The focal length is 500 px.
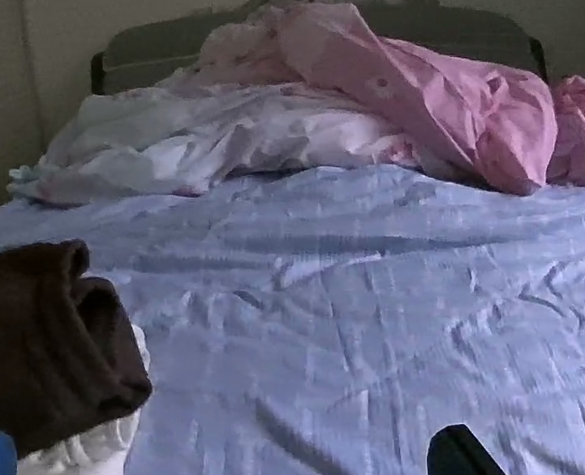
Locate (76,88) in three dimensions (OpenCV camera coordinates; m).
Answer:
(-0.975, -0.715, 2.088)

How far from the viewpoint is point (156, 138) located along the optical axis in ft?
3.273

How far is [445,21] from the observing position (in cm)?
190.9

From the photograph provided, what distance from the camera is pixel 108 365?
0.319 meters

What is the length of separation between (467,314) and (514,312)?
0.207ft

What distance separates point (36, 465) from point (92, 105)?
1.074 metres

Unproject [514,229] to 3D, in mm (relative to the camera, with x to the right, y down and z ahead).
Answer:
(337, -18, 703)

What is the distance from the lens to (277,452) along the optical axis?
0.385m

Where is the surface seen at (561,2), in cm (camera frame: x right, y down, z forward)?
(130.2, -112.2, 192.3)

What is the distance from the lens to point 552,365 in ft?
1.535

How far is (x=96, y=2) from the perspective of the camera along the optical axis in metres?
1.938

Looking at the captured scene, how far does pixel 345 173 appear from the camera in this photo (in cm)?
84.8

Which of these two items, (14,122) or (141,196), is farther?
(14,122)

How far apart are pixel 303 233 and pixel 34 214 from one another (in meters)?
0.542

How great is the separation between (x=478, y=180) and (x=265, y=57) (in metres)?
0.556

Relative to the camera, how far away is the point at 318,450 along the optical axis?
0.385m

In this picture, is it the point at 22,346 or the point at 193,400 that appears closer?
the point at 22,346

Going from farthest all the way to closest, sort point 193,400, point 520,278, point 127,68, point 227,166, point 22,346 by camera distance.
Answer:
point 127,68
point 227,166
point 520,278
point 193,400
point 22,346

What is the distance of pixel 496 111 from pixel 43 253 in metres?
0.859

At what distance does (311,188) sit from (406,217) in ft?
0.588

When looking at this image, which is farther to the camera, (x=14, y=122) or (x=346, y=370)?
(x=14, y=122)

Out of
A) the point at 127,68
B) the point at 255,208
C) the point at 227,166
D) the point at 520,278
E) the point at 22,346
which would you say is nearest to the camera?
the point at 22,346

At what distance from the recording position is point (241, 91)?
1.015 meters
